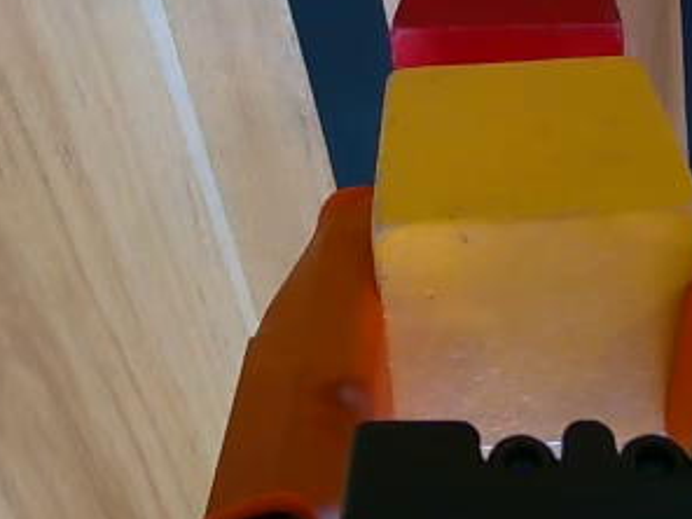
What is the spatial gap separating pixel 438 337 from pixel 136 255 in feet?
0.427

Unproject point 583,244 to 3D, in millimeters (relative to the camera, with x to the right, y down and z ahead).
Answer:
(30, -2, 114)

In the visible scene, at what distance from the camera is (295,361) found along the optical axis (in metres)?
0.109

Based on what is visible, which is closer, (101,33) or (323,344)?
(323,344)

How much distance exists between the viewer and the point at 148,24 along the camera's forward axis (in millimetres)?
203

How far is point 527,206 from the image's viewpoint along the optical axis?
0.373 ft

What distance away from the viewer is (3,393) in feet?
0.889

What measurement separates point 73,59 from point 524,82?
0.119m

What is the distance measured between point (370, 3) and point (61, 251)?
10.3cm

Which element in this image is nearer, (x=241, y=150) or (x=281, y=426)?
(x=281, y=426)

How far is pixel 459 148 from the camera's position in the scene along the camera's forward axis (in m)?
0.123

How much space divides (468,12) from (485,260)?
0.196 ft

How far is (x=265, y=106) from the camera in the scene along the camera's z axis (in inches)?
8.25

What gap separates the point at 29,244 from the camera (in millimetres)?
241

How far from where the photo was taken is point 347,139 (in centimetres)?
21.1

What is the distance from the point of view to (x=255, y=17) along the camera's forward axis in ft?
0.650

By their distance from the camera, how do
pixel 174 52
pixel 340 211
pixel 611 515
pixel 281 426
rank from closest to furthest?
pixel 611 515
pixel 281 426
pixel 340 211
pixel 174 52

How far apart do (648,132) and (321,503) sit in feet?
0.215

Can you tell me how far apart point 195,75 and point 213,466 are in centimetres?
12.0

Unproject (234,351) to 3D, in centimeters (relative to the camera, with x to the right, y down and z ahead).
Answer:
(-2.8, 2.4, 25.1)

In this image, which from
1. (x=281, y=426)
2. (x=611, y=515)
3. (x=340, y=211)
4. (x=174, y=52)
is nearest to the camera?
(x=611, y=515)

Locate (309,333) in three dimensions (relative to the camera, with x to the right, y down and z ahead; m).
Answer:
(-0.004, 0.009, 0.113)

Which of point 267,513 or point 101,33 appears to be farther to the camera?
point 101,33
